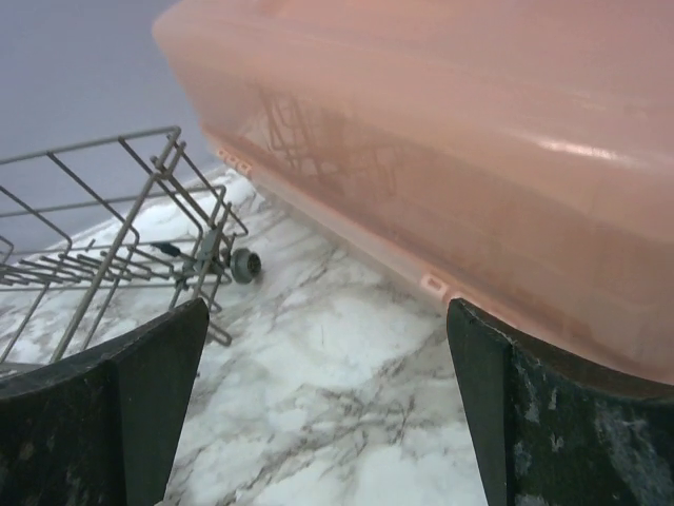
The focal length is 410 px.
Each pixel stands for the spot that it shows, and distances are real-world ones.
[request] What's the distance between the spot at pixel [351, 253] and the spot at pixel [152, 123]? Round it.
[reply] 31cm.
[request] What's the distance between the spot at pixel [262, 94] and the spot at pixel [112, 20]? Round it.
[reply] 29cm.
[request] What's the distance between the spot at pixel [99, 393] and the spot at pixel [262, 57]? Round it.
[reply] 20cm.
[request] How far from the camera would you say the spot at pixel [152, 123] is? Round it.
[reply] 51cm.
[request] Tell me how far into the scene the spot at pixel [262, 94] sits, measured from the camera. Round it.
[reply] 25cm.
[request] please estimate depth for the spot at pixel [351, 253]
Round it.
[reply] 39cm.
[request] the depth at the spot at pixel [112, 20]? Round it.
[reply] 42cm.
